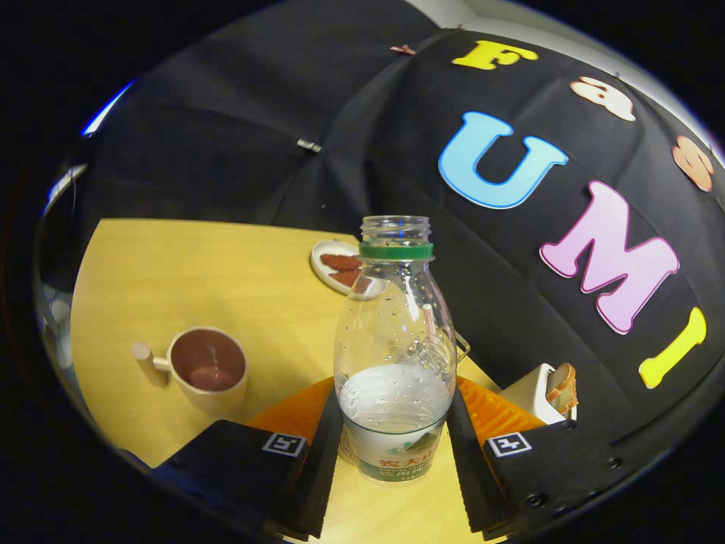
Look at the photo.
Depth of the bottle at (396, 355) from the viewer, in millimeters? about 91 millimeters
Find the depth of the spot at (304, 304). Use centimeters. about 48.1 centimeters
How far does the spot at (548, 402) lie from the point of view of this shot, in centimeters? about 24.1 centimeters
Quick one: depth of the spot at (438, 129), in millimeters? about 614 millimeters
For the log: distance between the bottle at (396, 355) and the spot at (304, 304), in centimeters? about 41.2 centimeters
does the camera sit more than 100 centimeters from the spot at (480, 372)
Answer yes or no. no
